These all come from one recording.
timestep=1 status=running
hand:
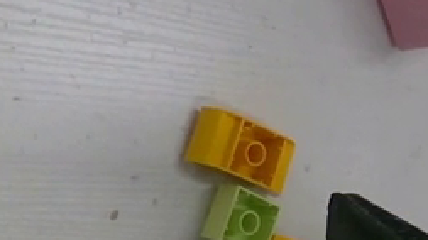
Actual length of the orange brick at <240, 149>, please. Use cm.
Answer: The physical length of the orange brick at <240, 149> comes to roughly 5.9 cm.
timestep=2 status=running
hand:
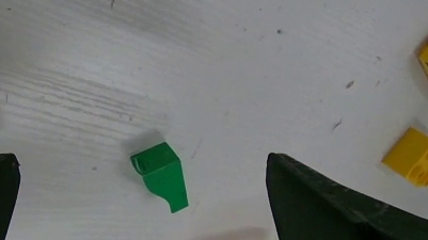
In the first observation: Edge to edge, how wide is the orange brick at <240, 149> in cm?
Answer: For the orange brick at <240, 149>, the width is 3.3 cm.
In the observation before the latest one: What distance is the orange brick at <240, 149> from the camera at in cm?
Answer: The distance between the lens and the orange brick at <240, 149> is 35.9 cm.
